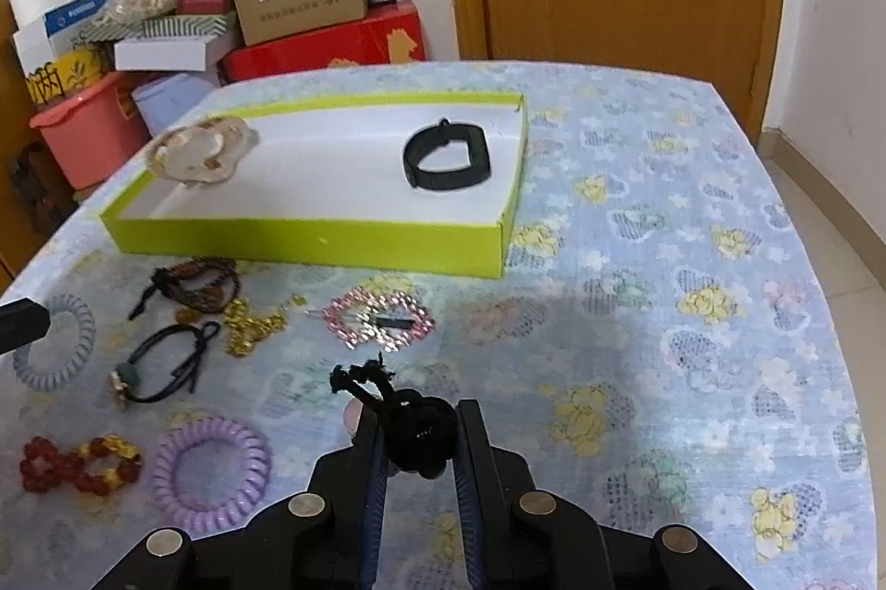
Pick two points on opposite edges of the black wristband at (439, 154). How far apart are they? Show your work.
True size ≈ 5.4 cm
Edge pixels: (403, 160), (487, 148)
Size in pixels = √((487 − 403)² + (160 − 148)²) = 85 px
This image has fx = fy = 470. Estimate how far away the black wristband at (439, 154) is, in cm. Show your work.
Depth = focal length × true size ÷ size in pixels = 470 × 5.4 ÷ 85 = 29.9 cm
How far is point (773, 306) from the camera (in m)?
0.183
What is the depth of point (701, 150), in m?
0.282
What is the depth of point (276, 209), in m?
0.291
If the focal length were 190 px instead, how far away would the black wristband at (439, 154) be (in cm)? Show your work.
Depth = focal length × true size ÷ size in pixels = 190 × 5.4 ÷ 85 = 12.1 cm
